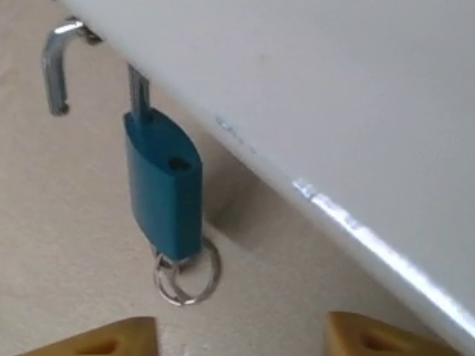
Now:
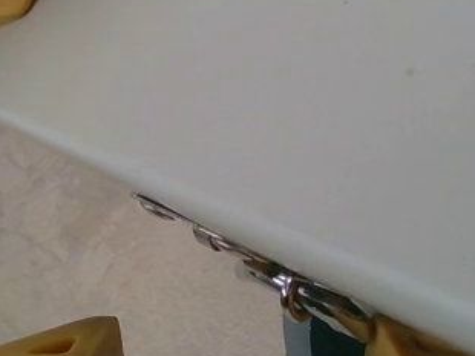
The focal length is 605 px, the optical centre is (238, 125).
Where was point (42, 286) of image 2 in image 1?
out of view
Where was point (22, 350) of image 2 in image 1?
on the gripper
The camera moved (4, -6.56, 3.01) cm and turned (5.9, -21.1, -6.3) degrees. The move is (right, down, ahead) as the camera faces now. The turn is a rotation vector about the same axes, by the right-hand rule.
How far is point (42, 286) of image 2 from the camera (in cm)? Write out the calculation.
In image 1: out of view, so can't triangulate
Depth by eye: about 23.4 cm
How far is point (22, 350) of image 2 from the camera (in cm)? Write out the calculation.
In image 1: it moves with the camera, so can't triangulate
Depth by eye: about 7.9 cm
